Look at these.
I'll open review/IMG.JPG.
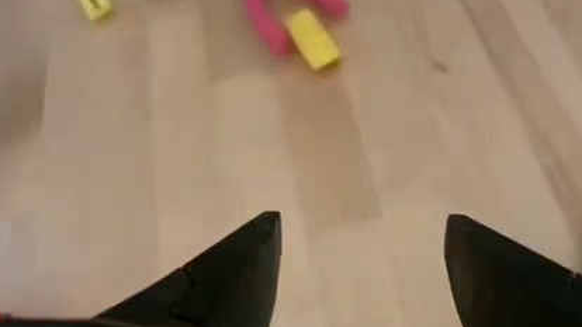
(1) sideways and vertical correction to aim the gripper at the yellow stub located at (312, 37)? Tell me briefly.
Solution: Roughly 0.6 inches left and 0.9 inches up.
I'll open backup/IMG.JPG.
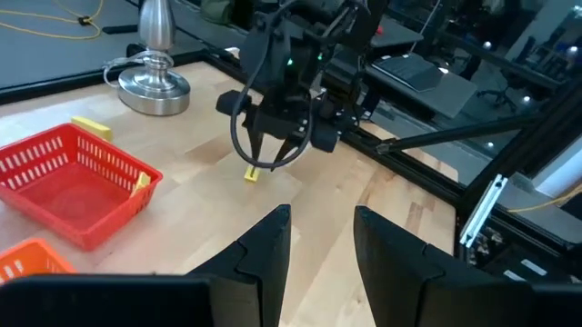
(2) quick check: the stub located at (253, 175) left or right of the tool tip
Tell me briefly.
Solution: Left, judging by the image.
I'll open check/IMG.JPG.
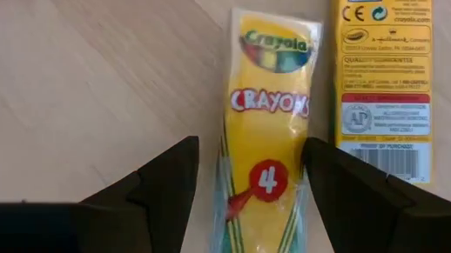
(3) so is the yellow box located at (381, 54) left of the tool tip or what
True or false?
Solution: false
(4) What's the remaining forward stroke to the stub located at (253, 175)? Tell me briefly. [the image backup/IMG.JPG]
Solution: Something like 14.7 inches.
